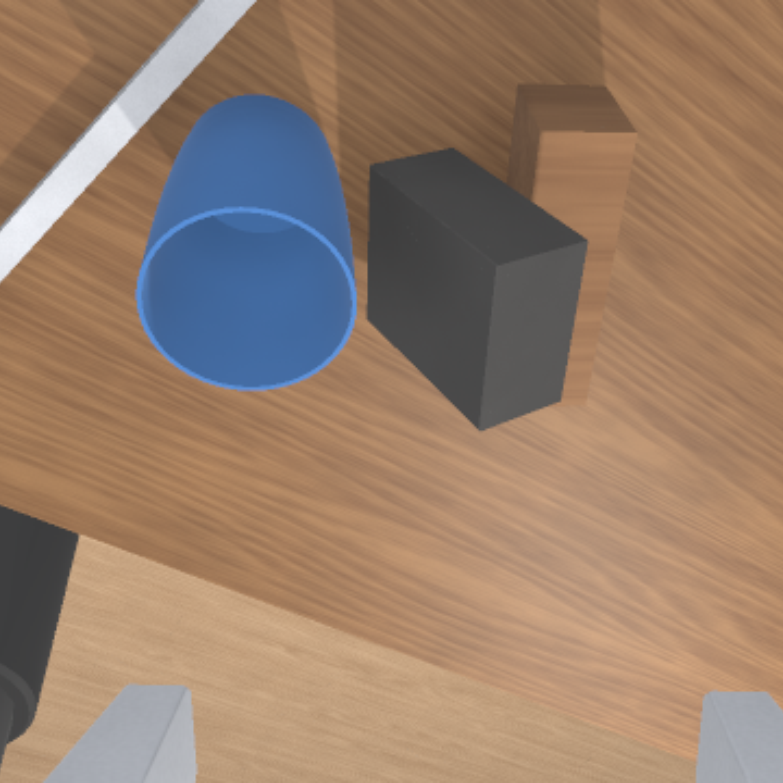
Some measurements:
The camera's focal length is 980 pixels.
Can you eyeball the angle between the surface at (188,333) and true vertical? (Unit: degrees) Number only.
0
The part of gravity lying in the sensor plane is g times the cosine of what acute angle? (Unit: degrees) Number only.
52
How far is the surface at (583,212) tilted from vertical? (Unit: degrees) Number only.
90
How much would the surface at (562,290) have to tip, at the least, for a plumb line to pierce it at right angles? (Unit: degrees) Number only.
26
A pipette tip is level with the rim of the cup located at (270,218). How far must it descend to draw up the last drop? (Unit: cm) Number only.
9.1
